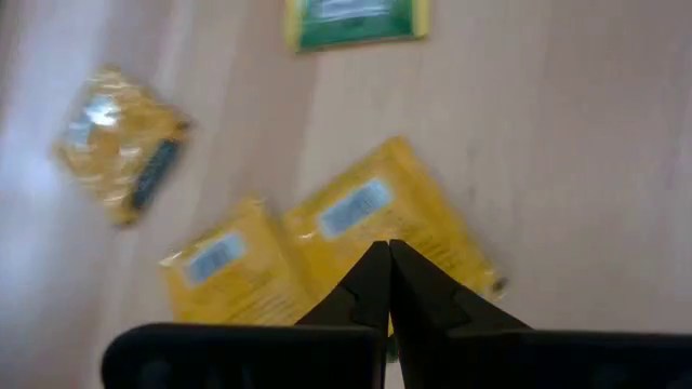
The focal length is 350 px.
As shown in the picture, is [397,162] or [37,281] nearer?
[397,162]

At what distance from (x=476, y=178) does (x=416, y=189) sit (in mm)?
24

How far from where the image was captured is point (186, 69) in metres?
0.182

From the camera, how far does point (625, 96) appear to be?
0.419ft

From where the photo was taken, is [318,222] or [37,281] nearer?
[318,222]

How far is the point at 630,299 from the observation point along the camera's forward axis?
0.397ft

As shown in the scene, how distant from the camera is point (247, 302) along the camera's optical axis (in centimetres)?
15.5

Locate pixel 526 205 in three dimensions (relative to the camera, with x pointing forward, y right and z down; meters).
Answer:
(0.133, 0.067, 0.003)

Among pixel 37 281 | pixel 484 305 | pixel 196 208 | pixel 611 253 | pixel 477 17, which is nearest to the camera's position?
pixel 484 305

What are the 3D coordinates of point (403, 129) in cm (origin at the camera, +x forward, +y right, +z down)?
(14.9, 2.3, -2.9)

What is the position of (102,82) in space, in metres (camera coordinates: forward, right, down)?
(0.196, -0.140, -0.065)

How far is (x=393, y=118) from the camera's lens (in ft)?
0.493

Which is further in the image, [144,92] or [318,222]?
[144,92]

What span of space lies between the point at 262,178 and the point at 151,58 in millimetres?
98

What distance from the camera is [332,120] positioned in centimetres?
15.8

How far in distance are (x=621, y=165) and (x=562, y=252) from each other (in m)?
0.038

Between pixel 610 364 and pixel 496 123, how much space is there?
119 mm

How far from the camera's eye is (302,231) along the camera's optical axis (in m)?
0.153

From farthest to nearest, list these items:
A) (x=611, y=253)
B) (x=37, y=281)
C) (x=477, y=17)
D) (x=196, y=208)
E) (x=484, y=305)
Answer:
(x=37, y=281) → (x=196, y=208) → (x=477, y=17) → (x=611, y=253) → (x=484, y=305)

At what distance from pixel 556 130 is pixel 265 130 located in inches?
4.86

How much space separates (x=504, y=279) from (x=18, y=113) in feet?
0.934

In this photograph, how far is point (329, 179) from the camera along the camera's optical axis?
155 mm

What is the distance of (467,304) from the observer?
0.066 m
